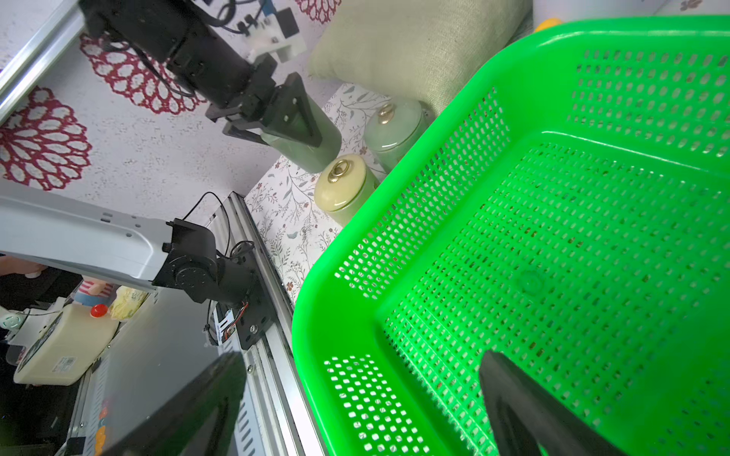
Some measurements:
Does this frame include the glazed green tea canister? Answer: yes
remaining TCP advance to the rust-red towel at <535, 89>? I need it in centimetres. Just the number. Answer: not visible
